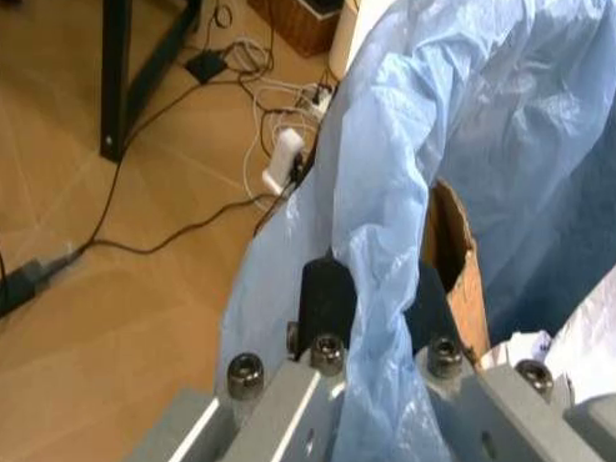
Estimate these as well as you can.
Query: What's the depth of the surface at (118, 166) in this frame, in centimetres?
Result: About 122.5 cm from the camera.
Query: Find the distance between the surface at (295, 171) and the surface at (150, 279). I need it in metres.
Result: Straight line: 0.522 m.
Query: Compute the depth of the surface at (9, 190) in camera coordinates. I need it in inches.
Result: About 41.6 in from the camera.
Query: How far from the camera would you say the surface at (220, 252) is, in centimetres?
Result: It's about 119.9 cm away.
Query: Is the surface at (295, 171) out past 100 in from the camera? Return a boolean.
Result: False
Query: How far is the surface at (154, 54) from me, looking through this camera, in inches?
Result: Approximately 56.5 in.
